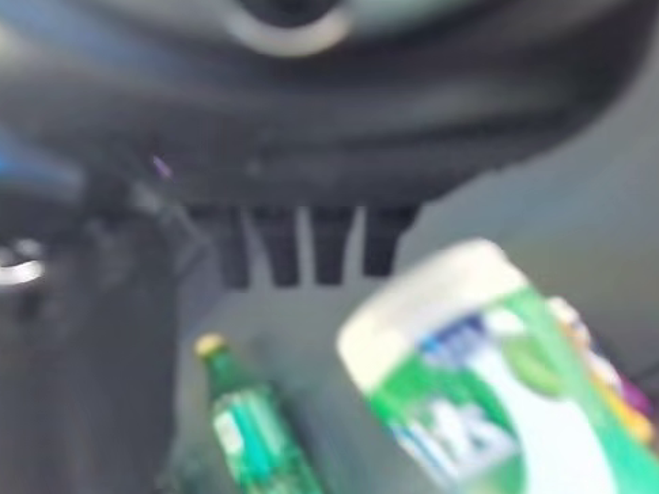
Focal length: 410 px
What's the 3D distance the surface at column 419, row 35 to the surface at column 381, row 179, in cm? 1.9
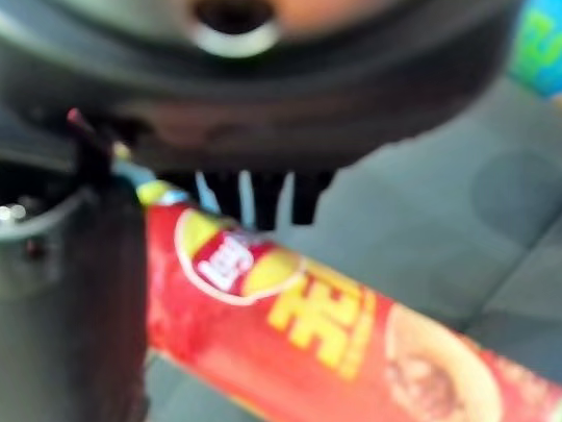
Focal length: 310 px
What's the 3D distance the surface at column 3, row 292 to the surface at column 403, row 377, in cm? 8.5
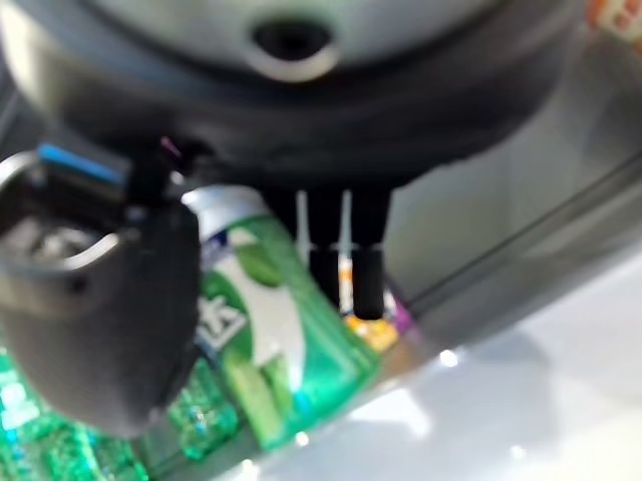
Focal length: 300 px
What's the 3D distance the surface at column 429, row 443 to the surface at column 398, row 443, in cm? 0.6
